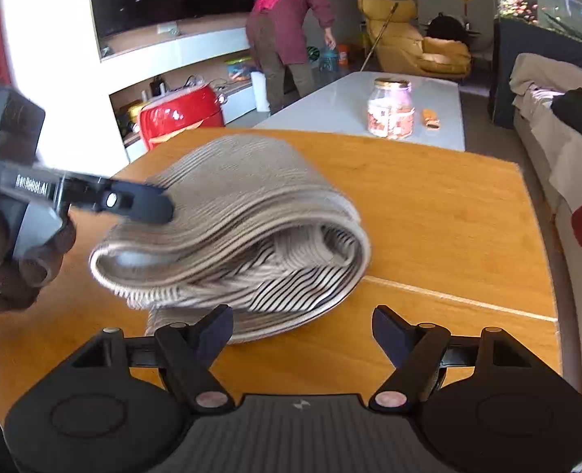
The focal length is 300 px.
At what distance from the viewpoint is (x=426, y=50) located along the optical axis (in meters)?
1.913

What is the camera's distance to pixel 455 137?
2.277 feet

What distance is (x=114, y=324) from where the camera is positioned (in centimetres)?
20.5

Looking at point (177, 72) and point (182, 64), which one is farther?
point (177, 72)

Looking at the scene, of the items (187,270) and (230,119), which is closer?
(187,270)

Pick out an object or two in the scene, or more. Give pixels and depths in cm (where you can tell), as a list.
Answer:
- red drum [180, 114]: 74.9 cm
- yellow armchair [412, 48]: 179.4 cm
- brown glove [20, 264]
- fish tank [550, 7]
- table [440, 215]: 26.4 cm

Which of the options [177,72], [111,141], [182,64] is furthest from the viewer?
[177,72]

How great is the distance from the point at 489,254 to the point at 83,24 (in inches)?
71.86

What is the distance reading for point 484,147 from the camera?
5.085 feet

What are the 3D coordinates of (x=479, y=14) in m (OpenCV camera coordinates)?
(3.319, -4.003, 3.541)

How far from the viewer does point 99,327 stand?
203 millimetres

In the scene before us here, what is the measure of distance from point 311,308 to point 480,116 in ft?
8.637

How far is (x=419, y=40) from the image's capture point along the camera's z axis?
1.932m

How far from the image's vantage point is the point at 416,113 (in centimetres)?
85.6

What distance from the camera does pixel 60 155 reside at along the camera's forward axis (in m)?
1.225

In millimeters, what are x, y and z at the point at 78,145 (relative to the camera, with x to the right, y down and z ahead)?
(-1143, -486, 1283)

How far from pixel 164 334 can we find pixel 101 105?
67.96 inches

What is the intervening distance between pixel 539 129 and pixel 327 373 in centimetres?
155.7
